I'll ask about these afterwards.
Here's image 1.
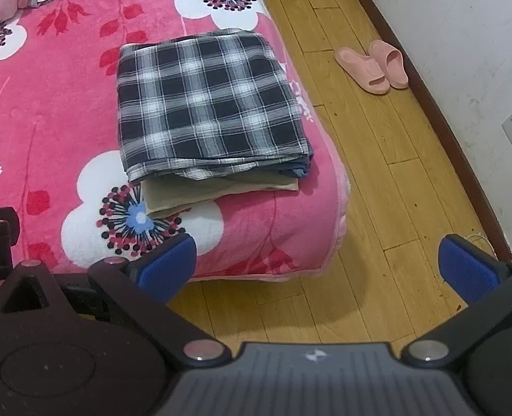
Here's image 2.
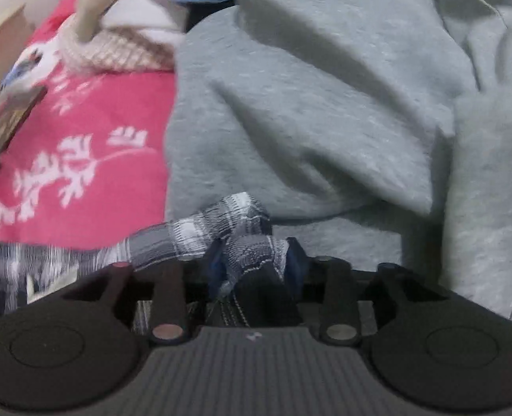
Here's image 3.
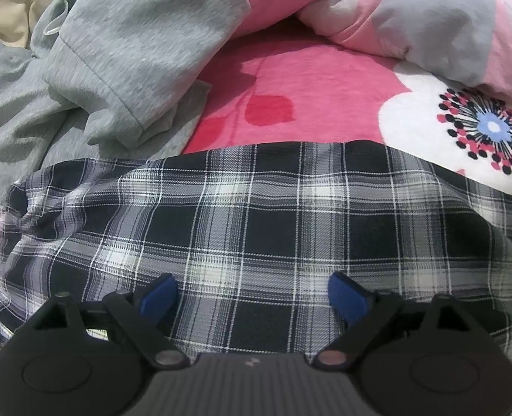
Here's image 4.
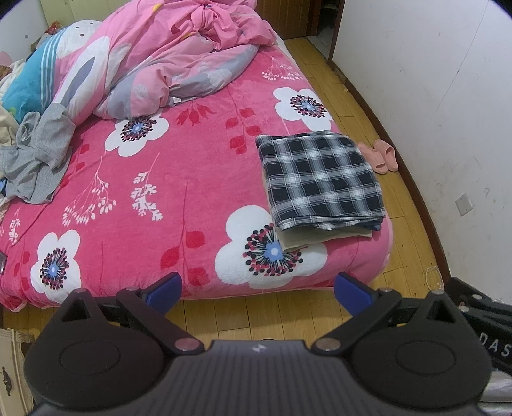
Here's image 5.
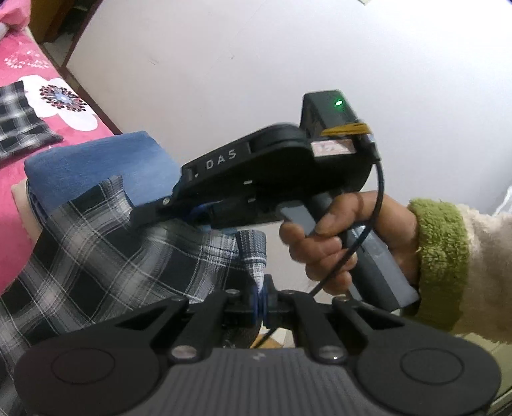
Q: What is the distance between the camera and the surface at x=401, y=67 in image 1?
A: Around 126.8 centimetres.
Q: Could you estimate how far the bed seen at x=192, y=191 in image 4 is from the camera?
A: That's 58.1 centimetres.
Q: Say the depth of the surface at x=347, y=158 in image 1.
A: Around 116.7 centimetres.
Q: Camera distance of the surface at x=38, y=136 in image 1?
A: It's 58.1 centimetres away.
